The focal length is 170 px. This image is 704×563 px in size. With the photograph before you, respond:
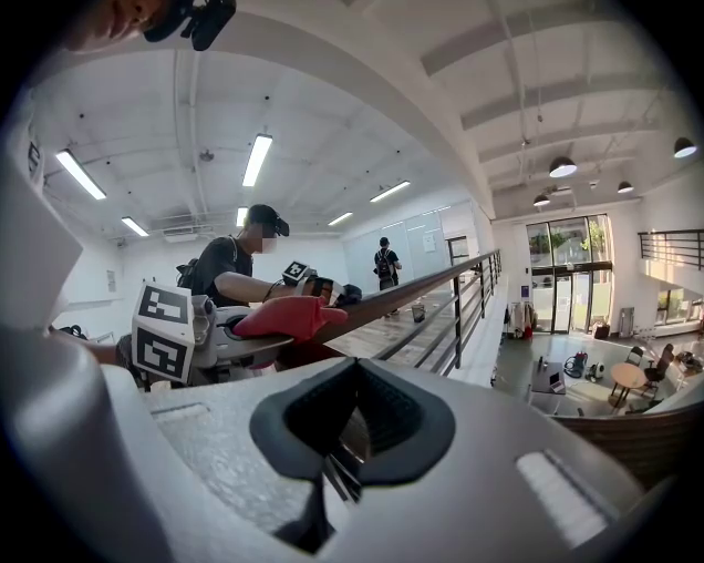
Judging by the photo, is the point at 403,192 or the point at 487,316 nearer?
the point at 487,316

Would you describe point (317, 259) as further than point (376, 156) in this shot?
Yes

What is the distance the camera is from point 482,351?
1313 mm

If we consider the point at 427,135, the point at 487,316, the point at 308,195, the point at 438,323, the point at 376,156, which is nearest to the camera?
the point at 427,135

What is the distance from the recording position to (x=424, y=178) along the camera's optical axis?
4005 mm

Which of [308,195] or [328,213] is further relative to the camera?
[328,213]

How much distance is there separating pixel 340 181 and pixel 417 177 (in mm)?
2219

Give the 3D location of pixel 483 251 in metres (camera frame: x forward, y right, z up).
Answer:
(3.285, 3.094, 0.708)

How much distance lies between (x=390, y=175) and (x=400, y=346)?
4782mm

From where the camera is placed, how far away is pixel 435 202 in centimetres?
396.3

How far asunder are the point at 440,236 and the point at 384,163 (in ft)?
7.72

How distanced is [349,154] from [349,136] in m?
0.55

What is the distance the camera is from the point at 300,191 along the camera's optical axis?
14.296 ft

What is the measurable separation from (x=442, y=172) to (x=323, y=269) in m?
5.13

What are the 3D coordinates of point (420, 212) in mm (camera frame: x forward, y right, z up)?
(4326, 1931, 1970)

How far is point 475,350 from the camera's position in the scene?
133.3cm

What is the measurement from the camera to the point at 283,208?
5.25 meters

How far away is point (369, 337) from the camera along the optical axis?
8.348 feet

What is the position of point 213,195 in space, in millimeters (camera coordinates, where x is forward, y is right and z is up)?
(3213, -3489, 2112)

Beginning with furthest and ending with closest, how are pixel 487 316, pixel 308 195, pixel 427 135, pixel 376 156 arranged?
pixel 308 195
pixel 376 156
pixel 487 316
pixel 427 135

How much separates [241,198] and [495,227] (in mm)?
8460

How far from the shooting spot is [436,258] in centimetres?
414.2

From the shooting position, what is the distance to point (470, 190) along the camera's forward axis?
7.109 ft
